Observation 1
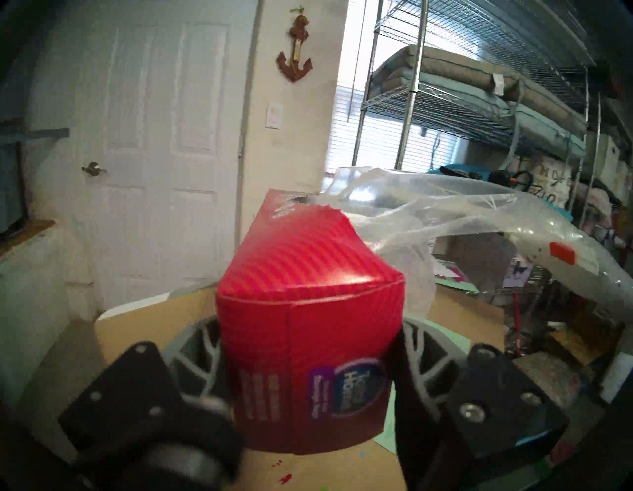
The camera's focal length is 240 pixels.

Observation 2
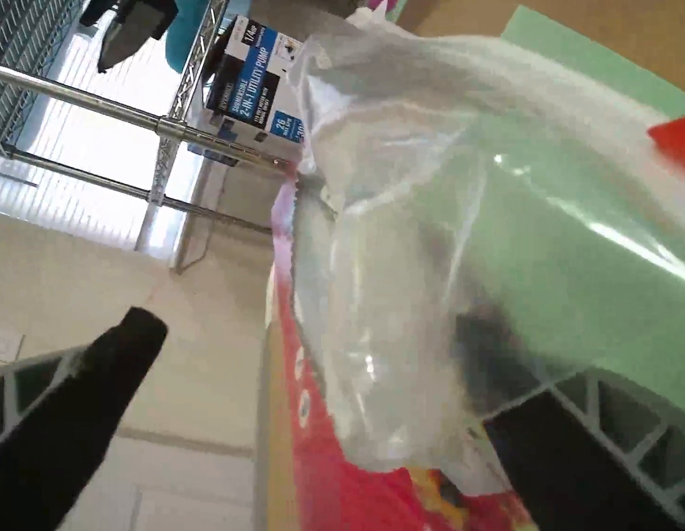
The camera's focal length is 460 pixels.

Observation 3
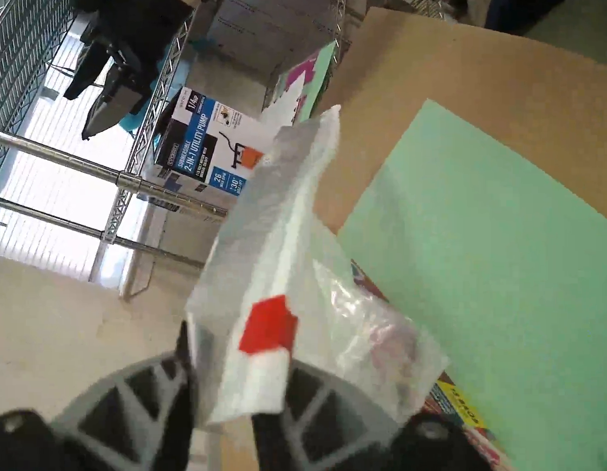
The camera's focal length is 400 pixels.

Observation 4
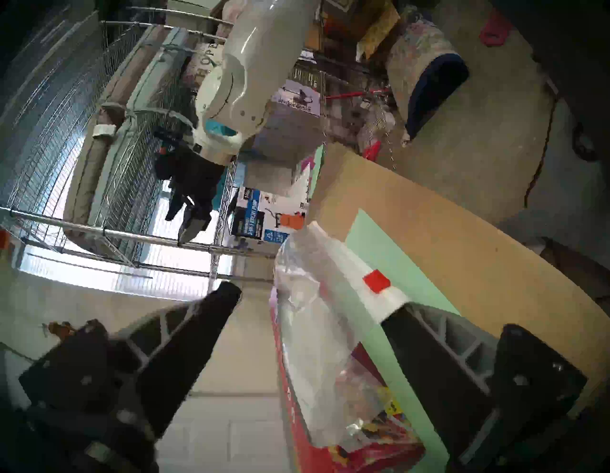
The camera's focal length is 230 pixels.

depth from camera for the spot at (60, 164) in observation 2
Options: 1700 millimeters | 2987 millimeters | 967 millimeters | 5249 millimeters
967 millimeters
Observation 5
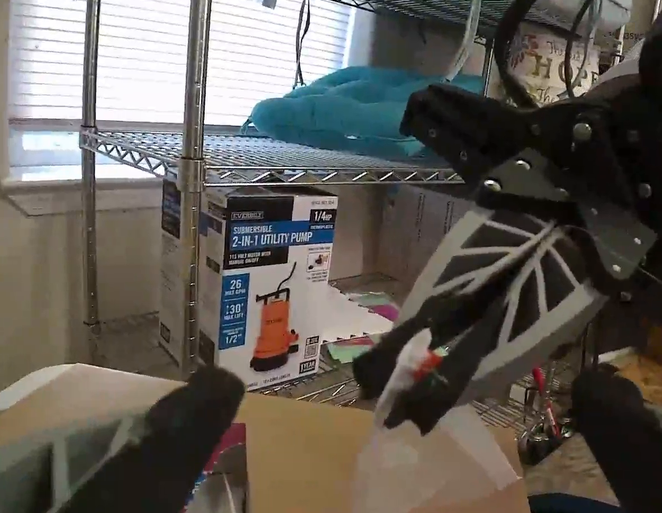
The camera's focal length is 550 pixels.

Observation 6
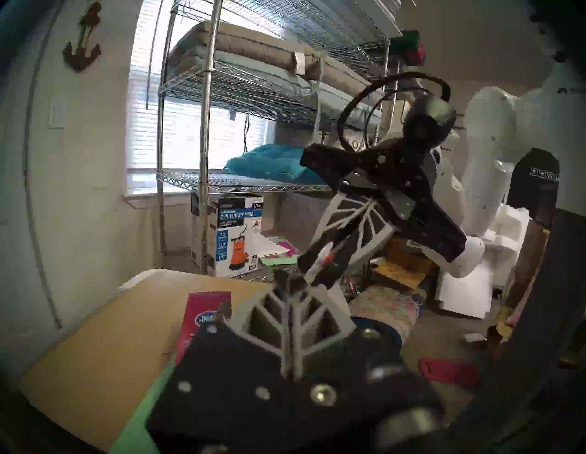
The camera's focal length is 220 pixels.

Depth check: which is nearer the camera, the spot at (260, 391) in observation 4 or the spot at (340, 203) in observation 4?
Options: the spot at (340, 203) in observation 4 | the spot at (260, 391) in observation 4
the spot at (340, 203) in observation 4
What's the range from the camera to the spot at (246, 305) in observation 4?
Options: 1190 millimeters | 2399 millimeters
1190 millimeters
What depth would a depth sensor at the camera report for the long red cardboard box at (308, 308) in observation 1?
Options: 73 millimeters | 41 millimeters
73 millimeters
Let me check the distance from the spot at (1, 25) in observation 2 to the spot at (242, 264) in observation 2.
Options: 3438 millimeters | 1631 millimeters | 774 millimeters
774 millimeters
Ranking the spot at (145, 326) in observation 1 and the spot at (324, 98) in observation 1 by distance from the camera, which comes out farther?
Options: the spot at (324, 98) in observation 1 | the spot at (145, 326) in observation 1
the spot at (324, 98) in observation 1
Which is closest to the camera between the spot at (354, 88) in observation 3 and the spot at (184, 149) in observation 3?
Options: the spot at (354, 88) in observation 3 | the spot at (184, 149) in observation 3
the spot at (354, 88) in observation 3
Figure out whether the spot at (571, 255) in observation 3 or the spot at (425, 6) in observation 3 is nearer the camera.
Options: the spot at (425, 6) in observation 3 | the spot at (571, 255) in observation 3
the spot at (571, 255) in observation 3
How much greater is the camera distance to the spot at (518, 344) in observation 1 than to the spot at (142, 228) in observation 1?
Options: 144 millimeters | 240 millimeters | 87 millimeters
240 millimeters
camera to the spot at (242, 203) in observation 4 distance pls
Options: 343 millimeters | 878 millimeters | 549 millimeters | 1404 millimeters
878 millimeters
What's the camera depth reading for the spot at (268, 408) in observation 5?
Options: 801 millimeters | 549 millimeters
549 millimeters
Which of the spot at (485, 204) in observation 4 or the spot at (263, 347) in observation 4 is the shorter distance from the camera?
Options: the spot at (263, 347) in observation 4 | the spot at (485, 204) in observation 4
the spot at (485, 204) in observation 4
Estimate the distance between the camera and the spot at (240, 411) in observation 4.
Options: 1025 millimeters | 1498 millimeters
1025 millimeters
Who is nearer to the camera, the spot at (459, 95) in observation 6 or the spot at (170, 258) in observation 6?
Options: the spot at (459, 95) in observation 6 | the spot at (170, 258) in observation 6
the spot at (170, 258) in observation 6
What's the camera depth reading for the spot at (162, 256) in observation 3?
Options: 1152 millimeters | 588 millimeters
1152 millimeters
